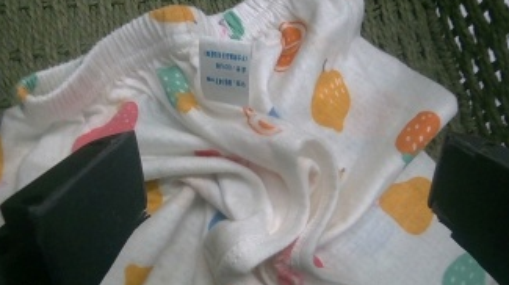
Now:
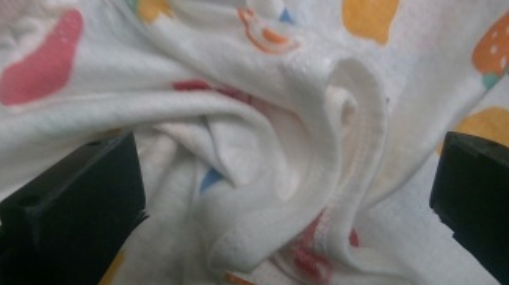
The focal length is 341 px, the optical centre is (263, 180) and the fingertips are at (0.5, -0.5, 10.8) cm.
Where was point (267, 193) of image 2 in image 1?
[259, 225]
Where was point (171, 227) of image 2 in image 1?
[184, 257]
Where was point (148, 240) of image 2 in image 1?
[166, 266]
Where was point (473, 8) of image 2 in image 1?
[397, 111]
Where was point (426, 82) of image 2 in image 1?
[368, 157]
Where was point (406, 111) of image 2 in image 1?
[355, 177]
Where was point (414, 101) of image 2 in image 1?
[361, 169]
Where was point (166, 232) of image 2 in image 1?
[180, 261]
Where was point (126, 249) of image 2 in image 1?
[148, 273]
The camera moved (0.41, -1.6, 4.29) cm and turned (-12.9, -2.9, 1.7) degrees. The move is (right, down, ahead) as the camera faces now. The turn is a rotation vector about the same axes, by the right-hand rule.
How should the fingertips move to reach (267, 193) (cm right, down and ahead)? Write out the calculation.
Match in image 1: (259, 225)
Lens distortion: small
With the camera's turn undone = (259, 225) rotated by (12.9, 2.9, -1.7) degrees = (277, 148)
Disparity in y = 148 - 193 = -45 px
Pixels from centre = 148 - 180 = -32 px
Depth = (focal length * move down - pixels from centre * move ahead) / disparity = (341 * (-1.6) - (-32) * 4.29) / (-45) = (-545.6 - (-137.28)) / (-45) = -408.32 / (-45) = 9.1 cm
Right of the camera = (x - centre x) * depth / focal length = (267 - 263) * 9.1 / 341 = 0.1 cm
Down from the camera = (y - centre y) * depth / focal length = (193 - 180) * 9.1 / 341 = 0.3 cm
From the fingertips = (right, down, depth) - fingertips = (0.1, 0.3, 9.1) - (0.5, -0.5, 10.8) = (-0.4, 0.8, -1.7) cm
Between the fingers? yes
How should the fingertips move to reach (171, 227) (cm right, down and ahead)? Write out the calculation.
Match in image 1: (184, 257)
Lens distortion: small
With the camera's turn undone = (184, 257) rotated by (12.9, 2.9, -1.7) degrees = (205, 181)
Disparity in y = 181 - 227 = -46 px
Pixels from centre = 181 - 180 = 1 px
Depth = (focal length * move down - pixels from centre * move ahead) / disparity = (341 * (-1.6) - 1 * 4.29) / (-46) = (-545.6 - 4.29) / (-46) = -549.89 / (-46) = 12.0 cm
Right of the camera = (x - centre x) * depth / focal length = (171 - 263) * 12.0 / 341 = -3.2 cm
Down from the camera = (y - centre y) * depth / focal length = (227 - 180) * 12.0 / 341 = 1.7 cm
From the fingertips = (right, down, depth) - fingertips = (-3.2, 1.7, 12.0) - (0.5, -0.5, 10.8) = (-3.7, 2.2, 1.2) cm
Between the fingers? no
